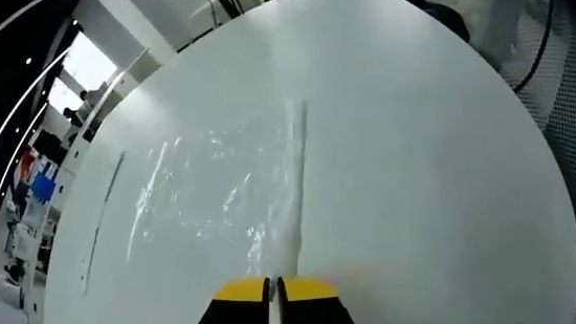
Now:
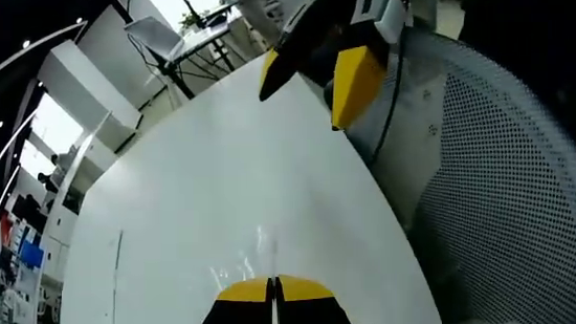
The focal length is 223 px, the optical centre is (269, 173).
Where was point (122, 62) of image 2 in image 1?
[164, 3]
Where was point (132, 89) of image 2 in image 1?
[173, 31]
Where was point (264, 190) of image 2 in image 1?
[359, 93]
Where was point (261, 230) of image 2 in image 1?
[356, 154]
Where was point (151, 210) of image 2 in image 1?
[165, 125]
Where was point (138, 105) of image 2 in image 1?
[178, 46]
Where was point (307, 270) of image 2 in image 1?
[449, 243]
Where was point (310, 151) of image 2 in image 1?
[428, 58]
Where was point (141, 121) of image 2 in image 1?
hidden
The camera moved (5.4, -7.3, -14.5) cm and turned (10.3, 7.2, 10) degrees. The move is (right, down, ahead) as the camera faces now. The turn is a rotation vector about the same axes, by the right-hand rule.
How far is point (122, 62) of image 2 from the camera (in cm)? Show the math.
Same point in image 1: (164, 3)
Lens distortion: too large to triangulate
Estimated depth ≈ 346.3 cm
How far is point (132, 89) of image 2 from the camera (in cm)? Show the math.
Same point in image 1: (173, 31)
Lens distortion: too large to triangulate
Estimated depth ≈ 395.7 cm
